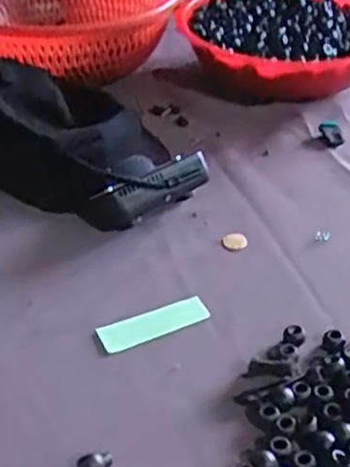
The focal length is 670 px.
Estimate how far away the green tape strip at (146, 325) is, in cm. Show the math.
Opposite edges: (100, 342), (206, 307)
True size: about 8.1 cm
Size in the image = sqrt((206 - 100)^2 + (342 - 307)^2) = 112 px
Depth = focal length * true size / size in the image = 670 * 8.1 / 112 = 48.5 cm
